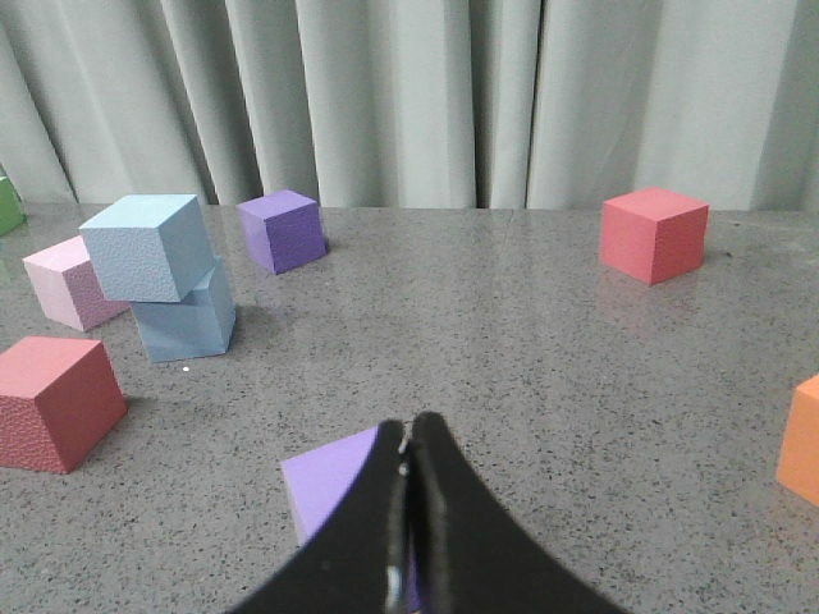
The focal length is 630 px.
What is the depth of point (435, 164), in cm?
73.0
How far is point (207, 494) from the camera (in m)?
0.370
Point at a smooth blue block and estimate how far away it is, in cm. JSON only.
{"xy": [149, 243], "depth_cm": 43.5}
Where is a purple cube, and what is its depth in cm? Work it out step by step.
Pixel: (279, 220)
Edges: (274, 193), (292, 267)
Size in pixels = sqrt((292 - 274)^2 + (267 - 193)^2) = 76 px
Physical size ≈ 7.8 cm
Depth = focal length * physical size / size in pixels = 630 * 7.8 / 76 = 64.7 cm
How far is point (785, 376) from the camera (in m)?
0.421
